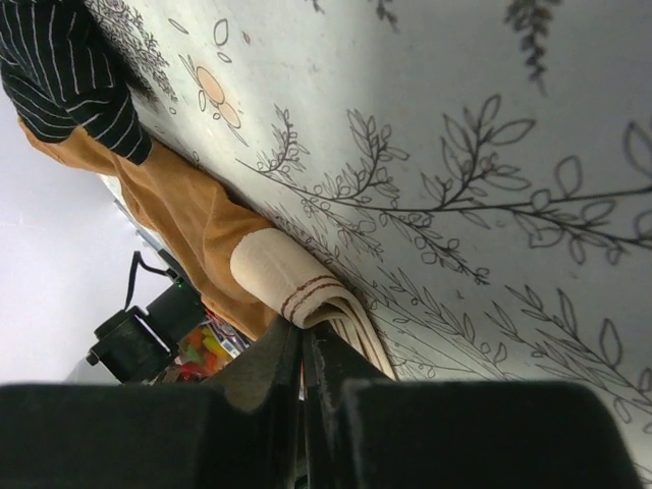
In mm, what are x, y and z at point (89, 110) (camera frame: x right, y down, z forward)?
(-71, -40, 128)

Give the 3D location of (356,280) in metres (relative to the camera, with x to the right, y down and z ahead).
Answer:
(0.008, 0.010, 0.120)

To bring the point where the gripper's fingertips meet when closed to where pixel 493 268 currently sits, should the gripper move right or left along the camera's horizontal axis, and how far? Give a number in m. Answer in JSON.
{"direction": "right", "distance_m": 0.034}

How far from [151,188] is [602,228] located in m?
0.18

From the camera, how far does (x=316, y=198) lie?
102mm

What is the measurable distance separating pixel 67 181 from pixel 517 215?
782 mm

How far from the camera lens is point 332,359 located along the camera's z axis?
8.9 centimetres

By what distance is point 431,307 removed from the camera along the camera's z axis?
9.6 centimetres

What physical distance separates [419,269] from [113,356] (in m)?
0.48

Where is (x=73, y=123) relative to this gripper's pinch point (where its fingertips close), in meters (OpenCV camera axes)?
(-0.089, -0.066, 0.015)

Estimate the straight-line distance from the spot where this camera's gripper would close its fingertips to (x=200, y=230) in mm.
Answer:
58

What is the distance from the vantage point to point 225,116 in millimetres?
109

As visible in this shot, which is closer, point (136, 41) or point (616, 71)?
point (616, 71)

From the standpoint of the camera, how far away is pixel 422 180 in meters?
0.07

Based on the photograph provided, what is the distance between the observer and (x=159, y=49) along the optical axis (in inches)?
4.32

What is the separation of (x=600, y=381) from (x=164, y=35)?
0.366ft

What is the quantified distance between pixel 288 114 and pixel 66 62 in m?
0.08

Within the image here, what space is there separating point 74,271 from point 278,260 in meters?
0.76

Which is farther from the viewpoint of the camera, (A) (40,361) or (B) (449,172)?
(A) (40,361)

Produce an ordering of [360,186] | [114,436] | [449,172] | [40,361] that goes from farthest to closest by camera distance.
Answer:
[40,361] → [360,186] → [449,172] → [114,436]

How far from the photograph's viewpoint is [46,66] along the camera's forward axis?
125 millimetres

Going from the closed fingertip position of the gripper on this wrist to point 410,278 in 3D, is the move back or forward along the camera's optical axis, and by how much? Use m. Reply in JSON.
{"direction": "back", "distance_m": 0.055}

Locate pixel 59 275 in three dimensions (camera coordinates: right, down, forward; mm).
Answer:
(-460, 54, 734)

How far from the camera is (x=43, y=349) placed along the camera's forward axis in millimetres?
754

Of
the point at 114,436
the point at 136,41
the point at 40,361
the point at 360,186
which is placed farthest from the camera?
the point at 40,361

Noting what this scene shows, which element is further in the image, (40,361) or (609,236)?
(40,361)

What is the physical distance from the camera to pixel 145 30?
0.11m
